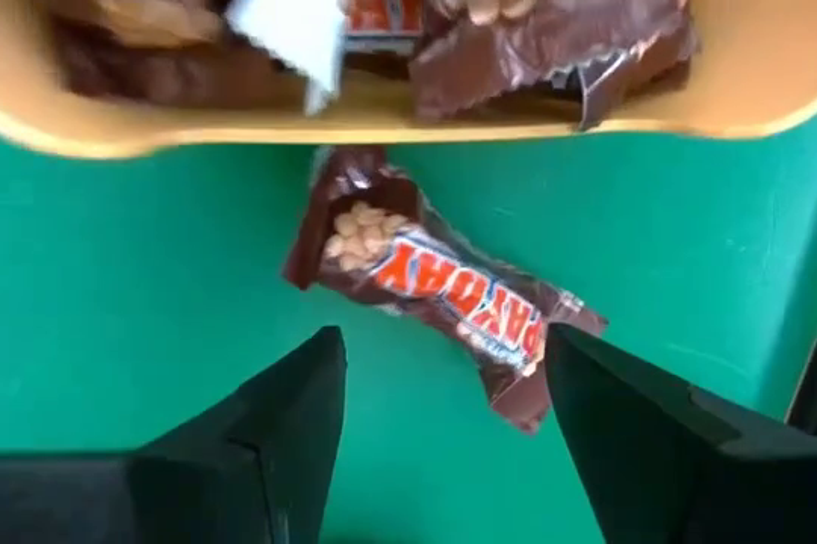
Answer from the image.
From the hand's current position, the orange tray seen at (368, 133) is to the left.
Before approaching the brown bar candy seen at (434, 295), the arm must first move 0.0cm left and 0.6cm up.
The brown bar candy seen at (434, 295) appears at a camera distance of 12.6cm.
